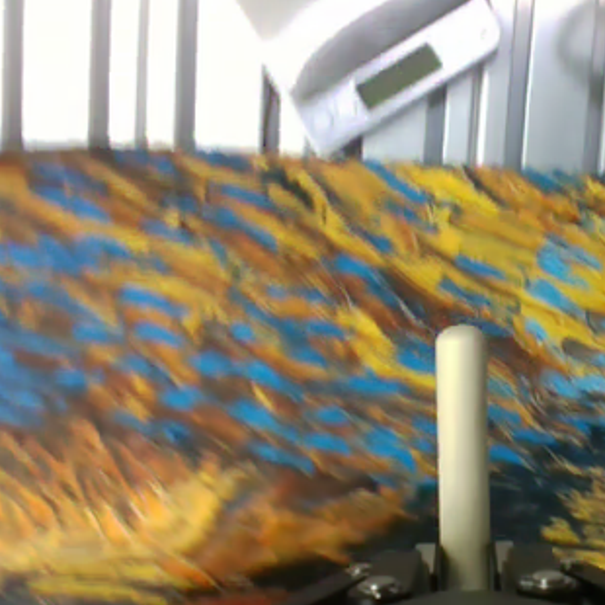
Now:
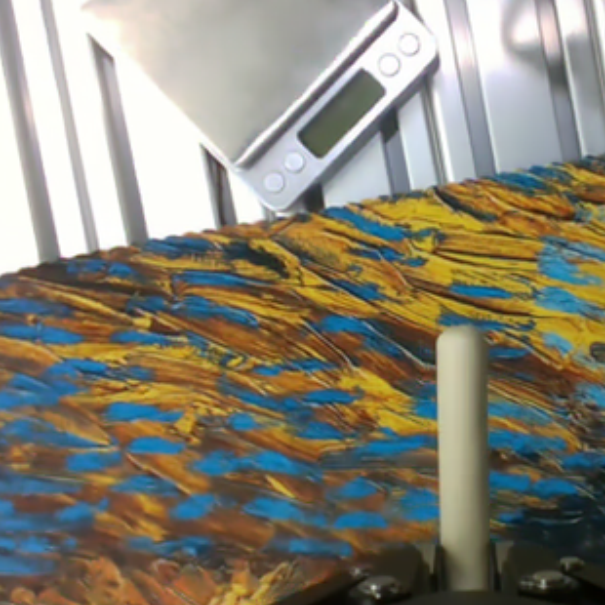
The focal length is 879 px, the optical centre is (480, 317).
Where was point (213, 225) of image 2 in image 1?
[256, 146]
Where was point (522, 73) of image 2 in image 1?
[566, 81]
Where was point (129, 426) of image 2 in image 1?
[137, 311]
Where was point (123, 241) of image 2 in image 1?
[170, 139]
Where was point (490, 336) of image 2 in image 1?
[480, 311]
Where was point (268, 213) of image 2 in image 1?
[309, 150]
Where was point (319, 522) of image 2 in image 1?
[291, 436]
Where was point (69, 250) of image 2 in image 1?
[117, 135]
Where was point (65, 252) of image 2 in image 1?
[113, 136]
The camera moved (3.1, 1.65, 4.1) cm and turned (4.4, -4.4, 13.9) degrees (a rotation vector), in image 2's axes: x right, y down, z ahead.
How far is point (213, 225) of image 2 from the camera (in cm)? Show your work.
Match in image 1: (256, 146)
Lens distortion: small
Without the rotation = (256, 146) rotated by (-4.4, 4.4, -13.9) degrees = (302, 266)
Disparity in x = 302 - 213 = 89 px
Pixels from centre = 302 - 480 = -178 px
Depth = (focal length × move right - pixels from centre × move ahead) / disparity = (879 × 3.1 - (-178) × 4.1) / 89 = (2724.9 - (-729.8)) / 89 = 3454.7 / 89 = 38.8 cm
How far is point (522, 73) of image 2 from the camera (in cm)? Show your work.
Match in image 1: (566, 81)
Lens distortion: small
Without the rotation = (566, 81) rotated by (-4.4, 4.4, -13.9) degrees = (581, 128)
Disparity in x = 581 - 522 = 59 px
Pixels from centre = 581 - 480 = 101 px
Depth = (focal length × move right - pixels from centre × move ahead) / disparity = (879 × 3.1 - 101 × 4.1) / 59 = (2724.9 - 414.1) / 59 = 2310.8 / 59 = 39.2 cm
